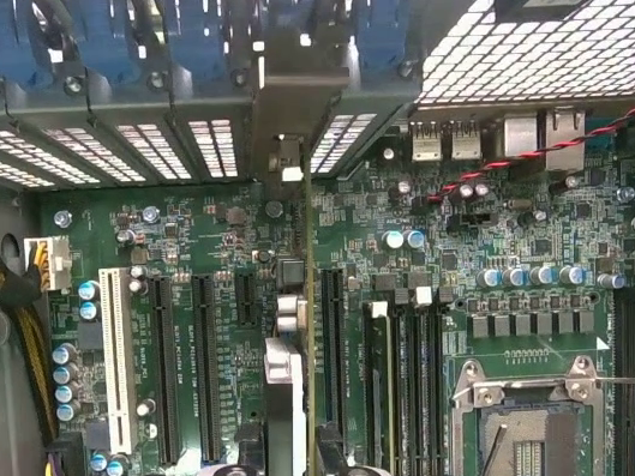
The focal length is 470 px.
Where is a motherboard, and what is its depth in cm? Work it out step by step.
Position in the image: (462, 323)
Endpoints: (51, 336), (614, 339)
Size in pixels = √((614 - 51)² + (339 - 336)²) = 563 px
Actual size ≈ 27.6 cm
Distance = focal length · actual size / size in pixels = 470 · 27.6 / 563 = 23.0 cm
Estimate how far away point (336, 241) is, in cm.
22.7
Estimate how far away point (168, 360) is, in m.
0.23
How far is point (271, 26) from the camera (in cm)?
10.8
